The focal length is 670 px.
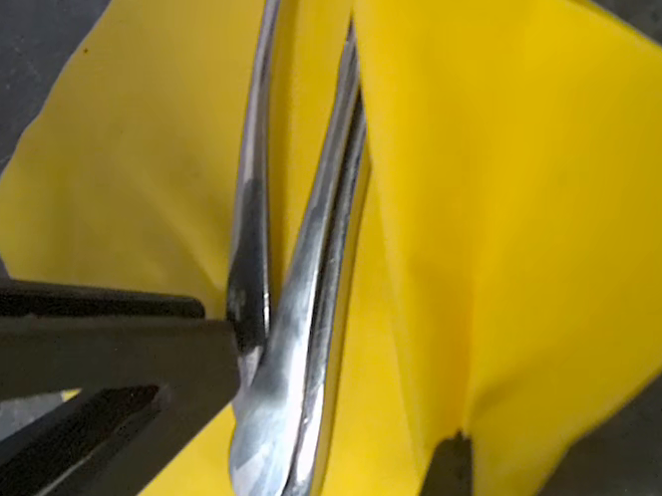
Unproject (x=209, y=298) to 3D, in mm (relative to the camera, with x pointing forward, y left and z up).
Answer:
(180, 27, -10)

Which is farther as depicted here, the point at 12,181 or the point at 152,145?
the point at 12,181

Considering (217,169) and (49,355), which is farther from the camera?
(217,169)

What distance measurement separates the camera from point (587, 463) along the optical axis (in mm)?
121

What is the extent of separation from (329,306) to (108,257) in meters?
0.08

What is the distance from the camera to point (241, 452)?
0.17 m

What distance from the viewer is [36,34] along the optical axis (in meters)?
0.23

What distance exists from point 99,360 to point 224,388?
0.03m

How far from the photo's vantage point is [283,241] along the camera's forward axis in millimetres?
159

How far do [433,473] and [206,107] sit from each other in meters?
0.11

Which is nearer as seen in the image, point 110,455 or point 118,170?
point 110,455

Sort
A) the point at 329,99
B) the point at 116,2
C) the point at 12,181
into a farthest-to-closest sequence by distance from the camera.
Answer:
the point at 12,181 → the point at 116,2 → the point at 329,99

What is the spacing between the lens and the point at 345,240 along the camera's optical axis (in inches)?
5.73

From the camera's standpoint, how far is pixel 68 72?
0.701 ft

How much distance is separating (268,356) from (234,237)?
0.089ft

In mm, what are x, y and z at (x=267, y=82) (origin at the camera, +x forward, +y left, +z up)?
(157, 14, 36)

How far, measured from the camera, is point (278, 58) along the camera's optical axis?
0.506 ft

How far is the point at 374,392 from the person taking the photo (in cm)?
14.7

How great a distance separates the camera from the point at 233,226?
0.17m

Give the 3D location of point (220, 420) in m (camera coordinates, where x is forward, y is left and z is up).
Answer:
(0.179, 0.024, -0.036)

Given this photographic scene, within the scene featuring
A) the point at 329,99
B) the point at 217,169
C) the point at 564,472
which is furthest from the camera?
the point at 217,169

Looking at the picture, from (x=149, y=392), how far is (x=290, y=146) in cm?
5.5

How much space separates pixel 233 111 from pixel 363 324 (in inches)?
2.32
